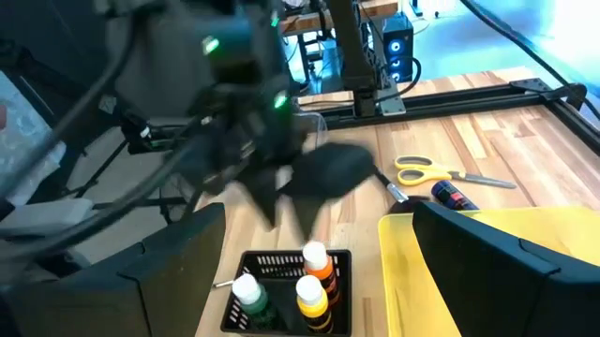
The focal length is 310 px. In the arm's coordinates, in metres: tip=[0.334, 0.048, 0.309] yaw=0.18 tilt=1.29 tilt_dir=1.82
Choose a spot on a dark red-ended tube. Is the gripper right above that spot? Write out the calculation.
Dark red-ended tube: pixel (454, 196)
Where the gripper would land: below the image
Error right in the image ≈ 0.160 m
Error up in the image ≈ 0.268 m
Image right, in the arm's axes = (cos(yaw), sin(yaw)) = (cos(0.18), sin(0.18)) = (0.984, 0.179)
Image up, in the arm's axes = (-sin(yaw), cos(yaw)) = (-0.179, 0.984)
Move = error right × image right + error up × image up = 0.160 × (0.984, 0.179) + 0.268 × (-0.179, 0.984) = (0.109, 0.292) m
Target = tip + move = (0.334, 0.048) + (0.109, 0.292) = (0.443, 0.340) m
Length of the move = √(0.109² + 0.292²) = 0.312 m
Lined up (within 0.02 m)? 0.312 ≥ 0.02, so no
